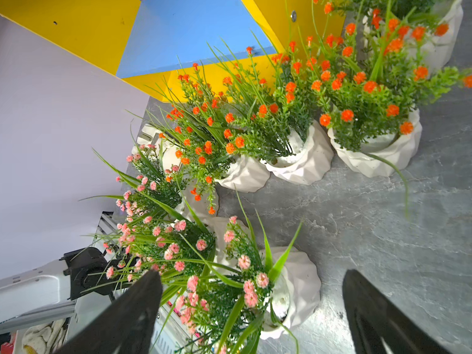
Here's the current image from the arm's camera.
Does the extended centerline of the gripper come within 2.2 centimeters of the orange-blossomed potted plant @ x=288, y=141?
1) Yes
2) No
2

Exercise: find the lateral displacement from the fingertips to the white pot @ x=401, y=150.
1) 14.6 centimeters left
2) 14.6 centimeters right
2

